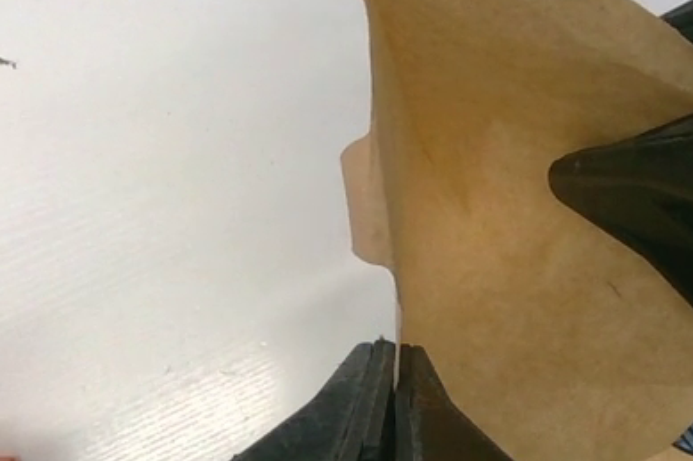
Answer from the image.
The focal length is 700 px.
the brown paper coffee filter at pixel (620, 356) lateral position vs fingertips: Right 5.0 cm.
